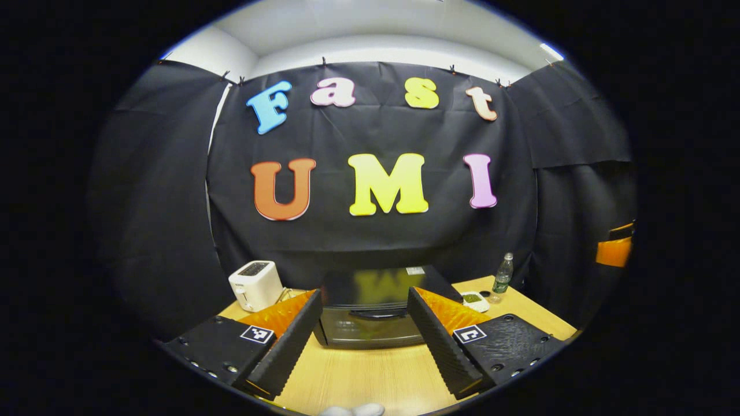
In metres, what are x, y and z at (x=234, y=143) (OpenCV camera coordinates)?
(-0.719, -0.419, 0.738)

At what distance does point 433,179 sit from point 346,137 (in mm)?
460

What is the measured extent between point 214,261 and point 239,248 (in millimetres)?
178

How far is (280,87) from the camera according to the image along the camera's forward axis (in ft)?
2.48

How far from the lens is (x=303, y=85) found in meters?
0.77

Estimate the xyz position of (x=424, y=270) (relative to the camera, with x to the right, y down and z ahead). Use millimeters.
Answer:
(169, 196, 505)

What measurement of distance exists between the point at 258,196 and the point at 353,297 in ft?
2.27

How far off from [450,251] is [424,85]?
1052mm

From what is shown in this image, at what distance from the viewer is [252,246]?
2.475 ft

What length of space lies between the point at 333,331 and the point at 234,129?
114.5 cm

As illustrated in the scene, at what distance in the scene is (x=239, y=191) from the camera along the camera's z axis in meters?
0.75

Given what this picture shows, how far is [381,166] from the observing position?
801mm

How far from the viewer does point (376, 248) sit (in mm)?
777

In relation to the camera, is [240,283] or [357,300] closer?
[357,300]

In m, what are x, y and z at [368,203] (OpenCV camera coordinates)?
(0.004, -0.043, 0.792)

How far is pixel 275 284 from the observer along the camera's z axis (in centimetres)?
61.4

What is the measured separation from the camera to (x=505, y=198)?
2.618ft

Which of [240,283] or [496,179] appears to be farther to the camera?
[496,179]

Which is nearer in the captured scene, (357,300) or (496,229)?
(357,300)

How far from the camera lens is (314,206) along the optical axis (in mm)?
776

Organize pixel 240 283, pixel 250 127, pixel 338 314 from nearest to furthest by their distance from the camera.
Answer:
pixel 338 314, pixel 240 283, pixel 250 127

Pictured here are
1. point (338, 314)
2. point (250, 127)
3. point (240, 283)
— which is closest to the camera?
point (338, 314)

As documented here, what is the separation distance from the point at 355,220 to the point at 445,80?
1.13 meters
